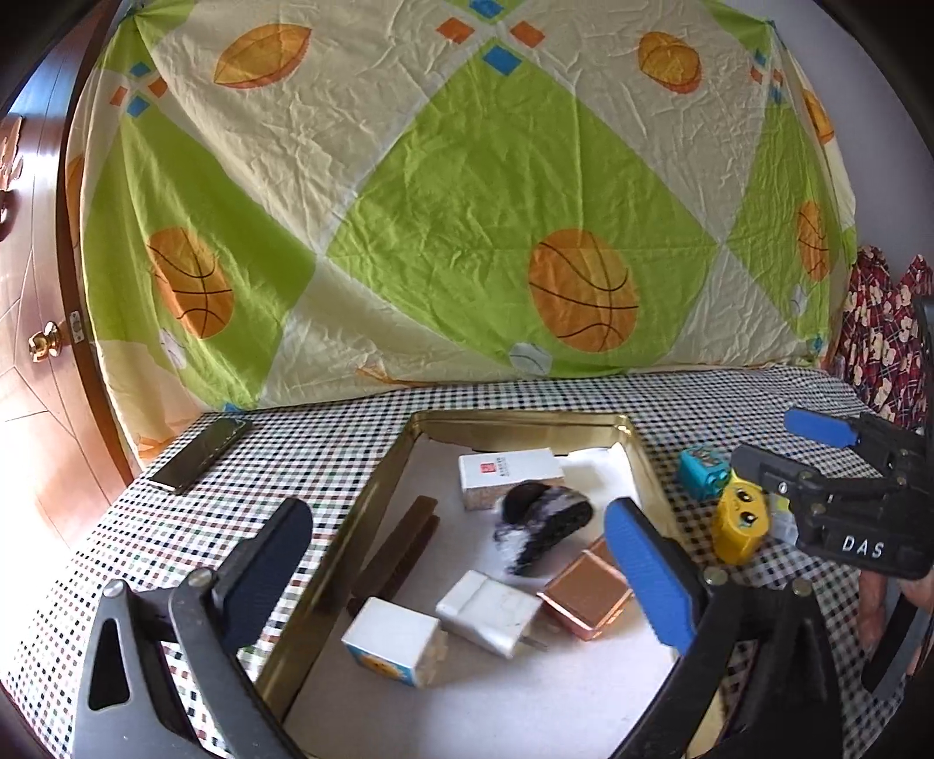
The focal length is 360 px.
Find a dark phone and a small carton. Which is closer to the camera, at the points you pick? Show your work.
Dark phone: at (176, 475), depth ~ 31.5 cm
Small carton: at (488, 475), depth ~ 26.5 cm
Compare the depths: 26.5 < 31.5
Closer to the camera: small carton
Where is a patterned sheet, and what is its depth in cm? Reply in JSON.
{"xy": [319, 454], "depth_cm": 36.3}
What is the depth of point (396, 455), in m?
0.291
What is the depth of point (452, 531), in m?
0.248
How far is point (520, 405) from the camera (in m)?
0.430
